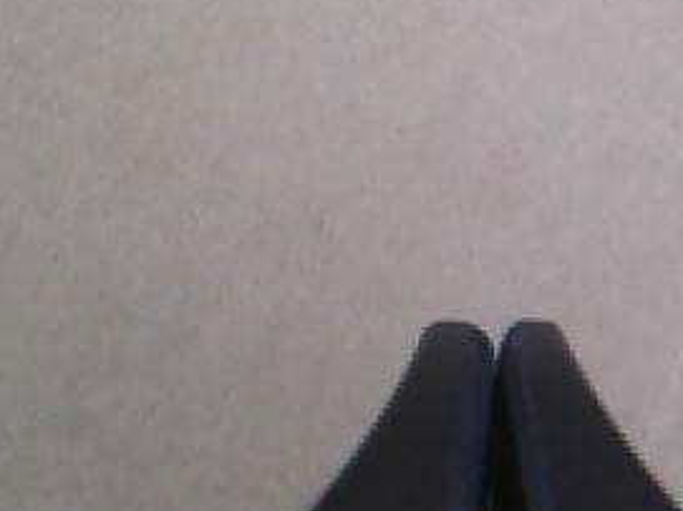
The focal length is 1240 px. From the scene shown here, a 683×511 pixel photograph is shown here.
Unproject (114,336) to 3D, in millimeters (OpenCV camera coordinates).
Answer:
(-41, 14, 240)

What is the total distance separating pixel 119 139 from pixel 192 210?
0.064ft

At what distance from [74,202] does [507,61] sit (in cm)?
8.6

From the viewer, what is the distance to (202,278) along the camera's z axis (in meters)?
0.240

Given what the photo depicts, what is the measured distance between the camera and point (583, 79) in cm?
23.7

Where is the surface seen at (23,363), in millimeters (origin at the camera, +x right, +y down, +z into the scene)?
(-57, 19, 241)

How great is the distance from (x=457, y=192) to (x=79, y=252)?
71 millimetres

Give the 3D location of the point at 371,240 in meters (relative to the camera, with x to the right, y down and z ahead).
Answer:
(0.006, -0.003, 0.238)

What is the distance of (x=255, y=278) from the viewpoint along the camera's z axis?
0.239 meters

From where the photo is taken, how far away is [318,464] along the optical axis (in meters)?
0.237

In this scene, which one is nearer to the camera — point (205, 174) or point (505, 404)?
point (505, 404)

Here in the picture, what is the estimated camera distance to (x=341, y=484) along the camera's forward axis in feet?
0.302

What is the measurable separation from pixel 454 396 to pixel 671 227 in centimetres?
14.4

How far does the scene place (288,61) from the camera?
0.241m

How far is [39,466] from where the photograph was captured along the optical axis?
0.788ft

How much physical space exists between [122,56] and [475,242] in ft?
0.251

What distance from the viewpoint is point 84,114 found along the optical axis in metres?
0.242

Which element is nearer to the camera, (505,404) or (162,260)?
(505,404)

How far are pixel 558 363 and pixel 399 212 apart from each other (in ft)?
0.428

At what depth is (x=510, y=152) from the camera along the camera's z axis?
0.238 metres
